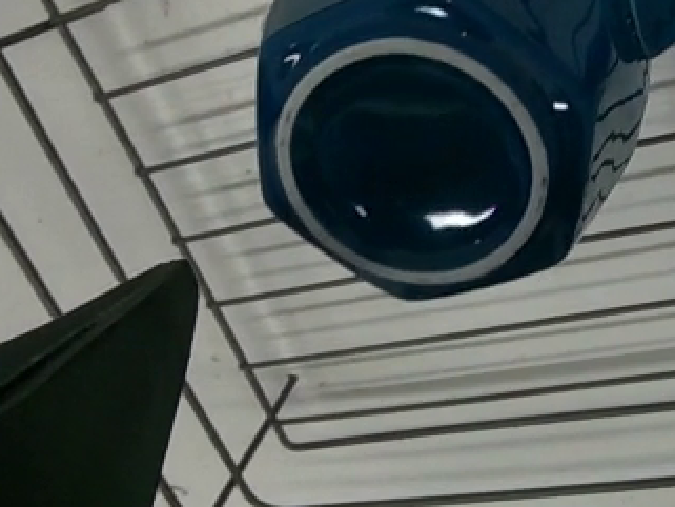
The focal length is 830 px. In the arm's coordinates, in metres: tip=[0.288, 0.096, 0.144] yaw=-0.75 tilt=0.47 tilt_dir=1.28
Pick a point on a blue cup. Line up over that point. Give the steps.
Blue cup: pixel (455, 137)
Going straight down, the gripper lands at: (431, 259)
Offset right in the image ~ 0.005 m
Offset up in the image ~ 0.027 m
Image right, in the arm's axes = (cos(yaw), sin(yaw)) = (cos(-0.75), sin(-0.75)) = (0.732, -0.682)
Image up, in the arm's axes = (-sin(yaw), cos(yaw)) = (0.682, 0.732)
Move = offset right * image right + offset up * image up = 0.005 * (0.732, -0.682) + 0.027 * (0.682, 0.732) = (0.022, 0.016) m
Target = tip + move = (0.288, 0.096) + (0.022, 0.016) = (0.310, 0.112) m
Distance to move = sqrt(0.022**2 + 0.016**2) = 0.027 m
Already lined up (within 0.02 m)? 0.027 >= 0.02, so no
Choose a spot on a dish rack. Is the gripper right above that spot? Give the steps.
Dish rack: pixel (5, 45)
Going straight down, the gripper lands at: (431, 259)
Offset right in the image ~ -0.190 m
Offset up in the image ~ -0.014 m (as if seen from straight overhead; perspective puts the point's pixel above the landing spot)
Image right, in the arm's axes = (cos(yaw), sin(yaw)) = (cos(-0.75), sin(-0.75)) = (0.732, -0.682)
Image up, in the arm's axes = (-sin(yaw), cos(yaw)) = (0.682, 0.732)
Move = offset right * image right + offset up * image up = -0.190 * (0.732, -0.682) + (-0.014) * (0.682, 0.732) = (-0.149, 0.119) m
Target = tip + move = (0.288, 0.096) + (-0.149, 0.119) = (0.139, 0.215) m
Distance to move = sqrt((-0.149)**2 + 0.119**2) = 0.191 m
Lined up (within 0.02 m)? 0.191 >= 0.02, so no
